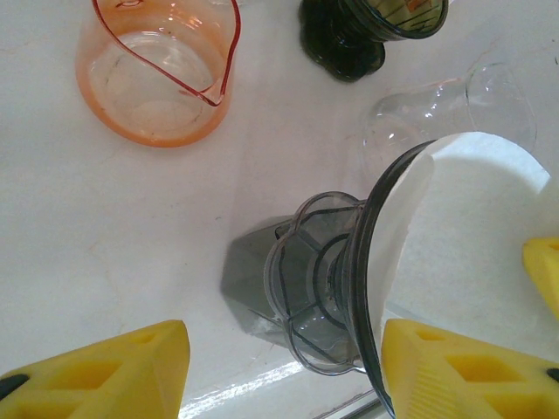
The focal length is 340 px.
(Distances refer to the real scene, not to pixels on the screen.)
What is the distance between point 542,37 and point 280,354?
588 mm

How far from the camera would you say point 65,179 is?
0.219 meters

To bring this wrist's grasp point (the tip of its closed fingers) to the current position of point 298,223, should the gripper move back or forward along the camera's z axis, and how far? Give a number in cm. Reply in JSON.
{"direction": "forward", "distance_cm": 7.9}

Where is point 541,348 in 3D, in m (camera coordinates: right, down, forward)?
(0.108, 0.058, 0.141)

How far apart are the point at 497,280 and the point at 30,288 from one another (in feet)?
0.818

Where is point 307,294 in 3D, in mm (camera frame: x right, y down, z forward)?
(14, 41, 166)

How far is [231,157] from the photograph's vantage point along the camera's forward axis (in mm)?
269

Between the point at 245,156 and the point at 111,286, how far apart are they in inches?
5.30

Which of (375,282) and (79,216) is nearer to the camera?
(375,282)

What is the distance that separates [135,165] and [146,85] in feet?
0.201

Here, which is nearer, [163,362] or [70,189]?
[163,362]

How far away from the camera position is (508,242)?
14.4cm

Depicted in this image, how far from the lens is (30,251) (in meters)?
0.205

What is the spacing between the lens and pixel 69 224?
0.216 meters

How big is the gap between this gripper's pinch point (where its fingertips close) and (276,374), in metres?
0.185

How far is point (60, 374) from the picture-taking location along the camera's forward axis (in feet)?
0.212

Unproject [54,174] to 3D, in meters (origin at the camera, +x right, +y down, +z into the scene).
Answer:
(-0.144, -0.022, 0.217)

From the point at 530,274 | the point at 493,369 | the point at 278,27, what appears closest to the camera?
the point at 493,369

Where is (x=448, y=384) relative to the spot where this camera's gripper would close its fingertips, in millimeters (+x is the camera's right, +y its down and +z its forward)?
(28, -4, -34)

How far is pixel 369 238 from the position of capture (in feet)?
0.345

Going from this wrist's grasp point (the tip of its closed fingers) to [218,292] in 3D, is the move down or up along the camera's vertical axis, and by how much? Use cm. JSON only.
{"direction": "down", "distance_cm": 2.6}

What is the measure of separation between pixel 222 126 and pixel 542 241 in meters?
0.217

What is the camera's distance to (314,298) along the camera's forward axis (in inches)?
6.55

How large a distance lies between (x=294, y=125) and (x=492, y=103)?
0.950ft

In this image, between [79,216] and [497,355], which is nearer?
[497,355]

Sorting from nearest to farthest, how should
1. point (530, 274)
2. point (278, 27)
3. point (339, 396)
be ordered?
point (530, 274), point (339, 396), point (278, 27)

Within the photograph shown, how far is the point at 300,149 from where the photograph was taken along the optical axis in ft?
0.975
